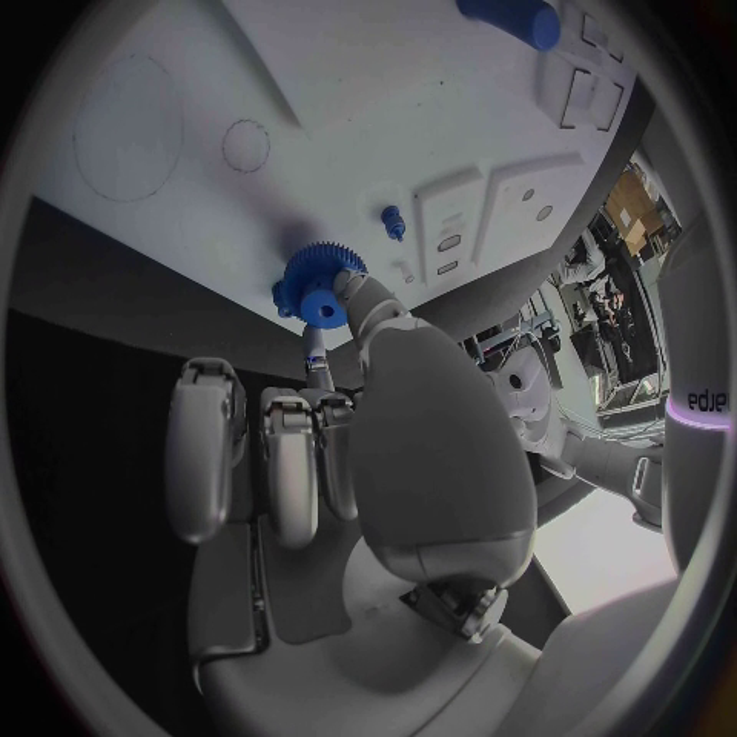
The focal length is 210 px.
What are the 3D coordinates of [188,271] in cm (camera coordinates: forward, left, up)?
(10.5, 12.2, 5.4)

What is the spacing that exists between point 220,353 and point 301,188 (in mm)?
202

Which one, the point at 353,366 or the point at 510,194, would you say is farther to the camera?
the point at 353,366

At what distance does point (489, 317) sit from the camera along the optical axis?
0.47m

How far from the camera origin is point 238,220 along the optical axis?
9.7 centimetres

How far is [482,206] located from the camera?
0.465 feet

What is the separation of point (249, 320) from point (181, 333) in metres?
0.07

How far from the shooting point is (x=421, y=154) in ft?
0.31

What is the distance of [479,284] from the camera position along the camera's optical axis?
0.965ft

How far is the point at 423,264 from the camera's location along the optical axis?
0.628ft

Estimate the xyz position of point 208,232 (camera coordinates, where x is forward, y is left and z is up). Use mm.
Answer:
(92, 94, 65)

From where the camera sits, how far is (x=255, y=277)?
141mm

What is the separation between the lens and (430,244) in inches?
6.40

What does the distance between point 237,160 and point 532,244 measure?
0.32 metres

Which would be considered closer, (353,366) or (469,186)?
(469,186)

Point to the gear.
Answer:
(312, 283)

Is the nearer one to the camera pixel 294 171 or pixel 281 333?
pixel 294 171

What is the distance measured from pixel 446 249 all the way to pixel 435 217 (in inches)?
1.77
